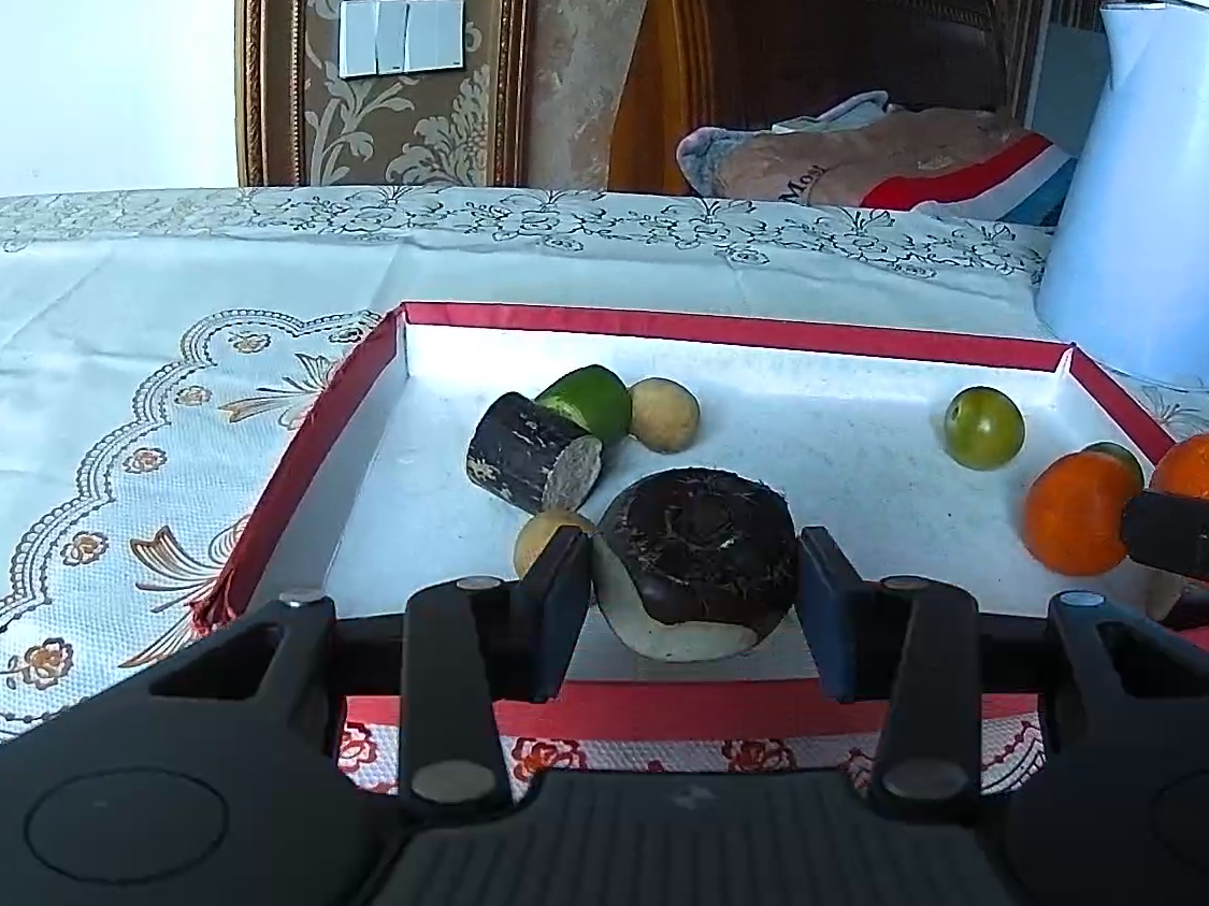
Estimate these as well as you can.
**When the wrist drifts right in the image from above the small tan fruit located at x=666, y=415, is it going toward or away from the orange located at x=1073, y=512?**
toward

**Viewed from the camera, which direction does the dark brown-and-white fruit located at x=690, y=550 move if it trades places with the orange located at x=1073, y=512: right or left?**
right

**Suppose the lens is sharp at the distance of the dark brown-and-white fruit located at x=690, y=550. Is the white kettle located at x=1174, y=230 blurry from being in front of the focus or behind the focus?**
behind the focus

**Does the white kettle located at x=1174, y=230 fall inside the right half of the frame?**
yes

**A caption banner slides in from one edge of the photo. From which edge, bottom or top, must it come to cover the white kettle located at x=1174, y=230 before the orange located at x=1073, y=512?**
top

**If a zoomed-in crop is centered on the dark brown-and-white fruit located at x=690, y=550 and I want it on the white kettle located at x=1174, y=230 instead, which way do I slide the crop, right or left?**
right

